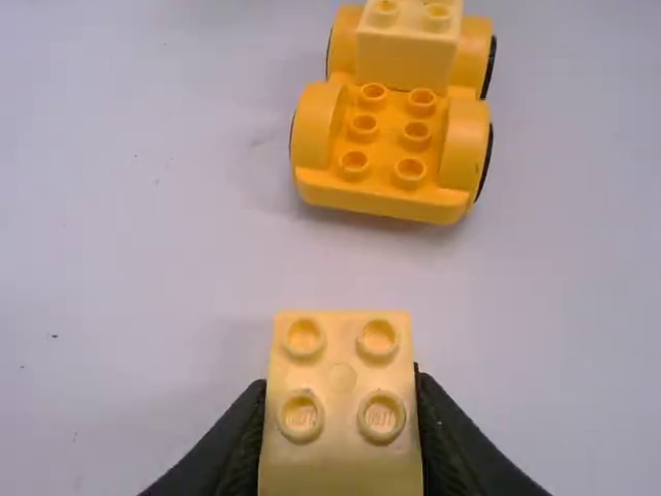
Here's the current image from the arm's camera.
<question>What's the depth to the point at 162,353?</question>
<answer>The point at 162,353 lies at roughly 4.4 inches from the camera.</answer>
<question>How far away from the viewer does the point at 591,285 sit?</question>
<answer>The picture puts the point at 591,285 at a depth of 4.8 inches.</answer>
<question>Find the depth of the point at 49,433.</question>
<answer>From the lens, the point at 49,433 is about 4.0 inches away.</answer>
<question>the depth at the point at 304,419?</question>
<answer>From the lens, the point at 304,419 is about 3.3 inches away.</answer>
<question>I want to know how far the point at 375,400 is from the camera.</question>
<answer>Relative to the camera, the point at 375,400 sits at a depth of 3.3 inches.</answer>
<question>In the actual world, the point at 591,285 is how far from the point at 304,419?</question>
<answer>In the real scene, the point at 591,285 and the point at 304,419 are separated by 3.7 inches, point to point.</answer>
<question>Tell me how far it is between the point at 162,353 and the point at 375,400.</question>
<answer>The distance from the point at 162,353 to the point at 375,400 is 2.5 inches.</answer>
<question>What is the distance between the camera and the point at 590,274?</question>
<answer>From the lens, the point at 590,274 is about 4.8 inches away.</answer>
